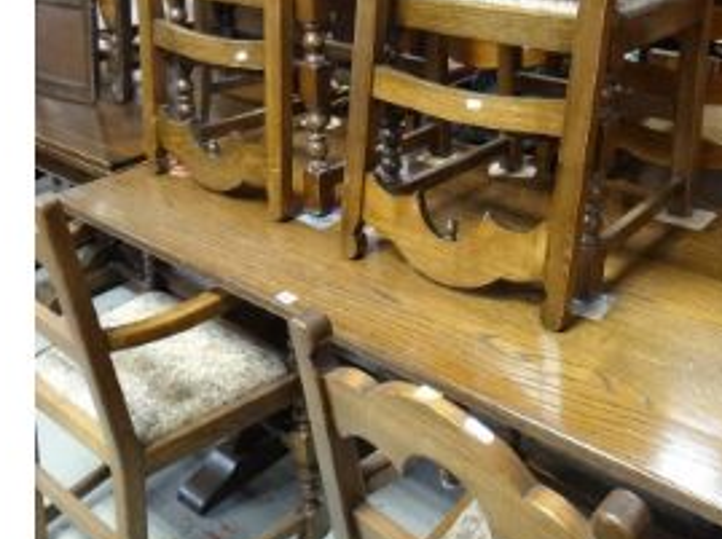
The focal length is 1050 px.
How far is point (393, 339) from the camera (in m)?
1.551
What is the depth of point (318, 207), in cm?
190.1
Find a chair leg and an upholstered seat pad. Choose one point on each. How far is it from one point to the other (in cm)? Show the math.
Chair leg: at (315, 95), depth ≈ 181.0 cm
Upholstered seat pad: at (170, 371), depth ≈ 174.6 cm
Gap across the image ≈ 51.8 cm
Depth gap = 181.0 − 174.6 = 6.4 cm
Straight-line distance = √(gap across the image² + depth gap²) = √(51.8² + 6.4²) = 52.2 cm
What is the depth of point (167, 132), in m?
2.060
